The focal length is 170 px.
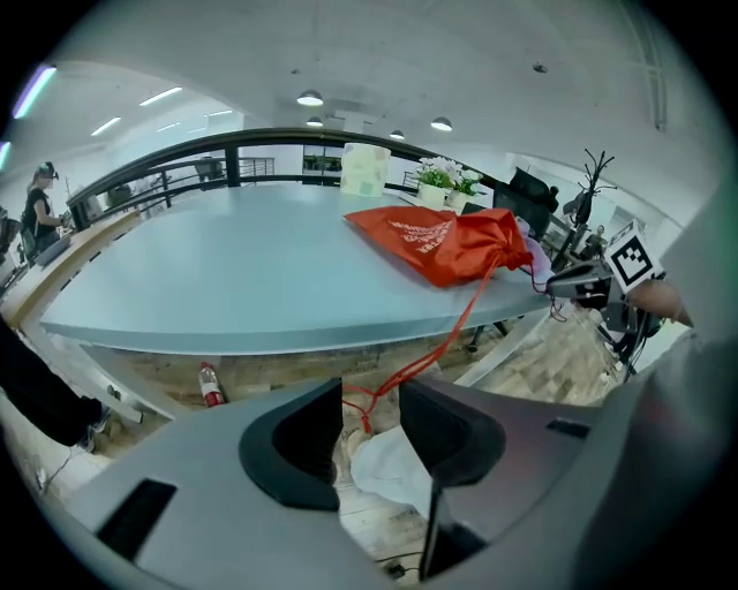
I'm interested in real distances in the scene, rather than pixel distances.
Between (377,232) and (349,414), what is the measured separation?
77.2 cm

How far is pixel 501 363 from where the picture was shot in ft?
3.213

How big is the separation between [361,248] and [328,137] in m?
0.772

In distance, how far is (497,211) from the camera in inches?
6.56

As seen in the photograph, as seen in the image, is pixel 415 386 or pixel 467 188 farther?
pixel 467 188

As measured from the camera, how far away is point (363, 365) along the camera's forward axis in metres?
0.880

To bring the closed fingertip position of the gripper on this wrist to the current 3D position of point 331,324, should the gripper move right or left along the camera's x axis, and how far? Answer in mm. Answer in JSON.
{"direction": "left", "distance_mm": 36}

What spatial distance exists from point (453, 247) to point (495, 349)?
0.582 meters

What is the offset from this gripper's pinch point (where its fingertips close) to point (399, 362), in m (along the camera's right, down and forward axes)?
(0.156, 0.343, 0.818)

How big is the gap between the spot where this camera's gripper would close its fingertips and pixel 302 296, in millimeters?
87

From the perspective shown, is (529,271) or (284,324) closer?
(284,324)

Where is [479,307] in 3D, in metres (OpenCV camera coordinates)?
(0.120, 0.017, 0.174)

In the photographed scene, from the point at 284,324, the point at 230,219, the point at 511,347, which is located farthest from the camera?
the point at 511,347

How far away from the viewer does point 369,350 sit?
0.960 metres

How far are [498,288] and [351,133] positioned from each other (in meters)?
0.894

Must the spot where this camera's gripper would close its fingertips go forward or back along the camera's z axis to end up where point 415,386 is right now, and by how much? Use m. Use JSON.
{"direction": "back", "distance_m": 0.029}

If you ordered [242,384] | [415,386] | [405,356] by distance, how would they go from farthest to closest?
[405,356] > [242,384] > [415,386]

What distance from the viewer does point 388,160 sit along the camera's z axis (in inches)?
21.58

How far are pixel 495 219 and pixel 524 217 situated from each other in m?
1.253

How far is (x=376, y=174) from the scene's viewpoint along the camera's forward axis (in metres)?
0.555

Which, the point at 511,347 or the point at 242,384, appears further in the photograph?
the point at 242,384

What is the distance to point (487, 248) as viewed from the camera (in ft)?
0.538

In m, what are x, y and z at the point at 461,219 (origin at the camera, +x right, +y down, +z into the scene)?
(0.100, -0.079, 0.170)

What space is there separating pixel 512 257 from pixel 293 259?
0.262 meters

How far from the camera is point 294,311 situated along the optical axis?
12.6cm

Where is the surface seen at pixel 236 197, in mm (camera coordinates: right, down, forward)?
(-412, -292, 422)

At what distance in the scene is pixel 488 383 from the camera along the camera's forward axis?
862mm
